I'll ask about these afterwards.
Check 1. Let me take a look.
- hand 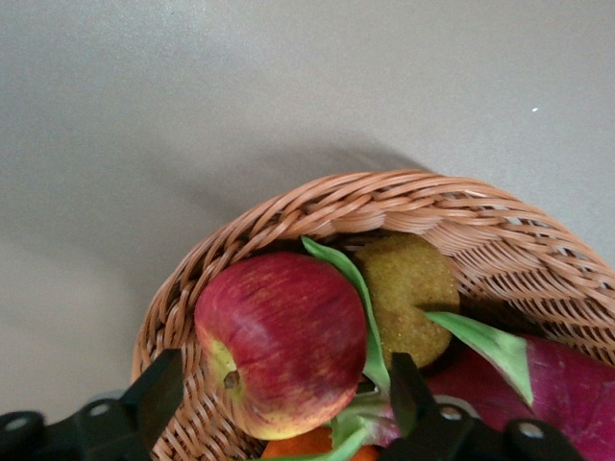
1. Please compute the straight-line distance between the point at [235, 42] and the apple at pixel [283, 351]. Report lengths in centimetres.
Somewhere around 15.8 centimetres.
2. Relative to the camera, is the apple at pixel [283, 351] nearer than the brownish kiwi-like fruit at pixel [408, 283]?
yep
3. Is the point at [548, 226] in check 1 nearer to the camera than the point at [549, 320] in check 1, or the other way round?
the point at [548, 226] in check 1
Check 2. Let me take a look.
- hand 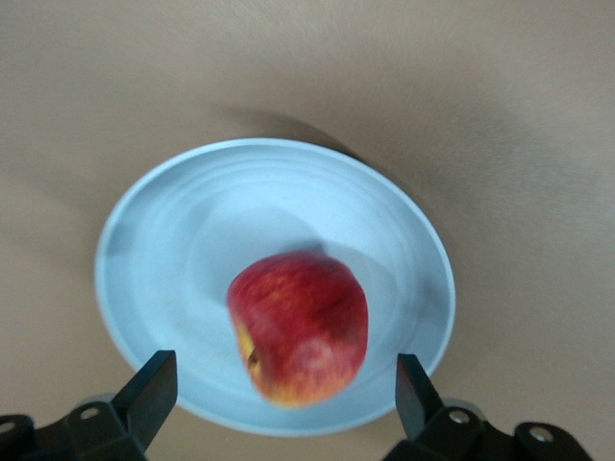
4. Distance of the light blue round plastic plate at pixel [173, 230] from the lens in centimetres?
Around 20.9 centimetres.
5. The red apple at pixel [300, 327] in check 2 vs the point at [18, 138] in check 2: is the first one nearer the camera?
yep
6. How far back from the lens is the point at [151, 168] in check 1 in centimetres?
About 21.1 centimetres.
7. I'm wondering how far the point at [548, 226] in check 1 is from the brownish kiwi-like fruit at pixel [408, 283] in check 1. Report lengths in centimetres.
My estimate is 6.2 centimetres.
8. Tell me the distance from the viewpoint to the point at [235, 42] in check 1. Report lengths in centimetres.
19.3 centimetres, roughly.
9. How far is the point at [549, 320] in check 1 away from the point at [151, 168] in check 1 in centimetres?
It's about 23.5 centimetres.
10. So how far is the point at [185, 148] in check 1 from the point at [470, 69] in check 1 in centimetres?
I'd say 15.9 centimetres.
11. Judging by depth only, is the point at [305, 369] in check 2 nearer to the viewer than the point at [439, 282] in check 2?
yep
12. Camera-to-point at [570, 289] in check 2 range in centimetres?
The camera is 21.9 centimetres from the point at [570, 289] in check 2.
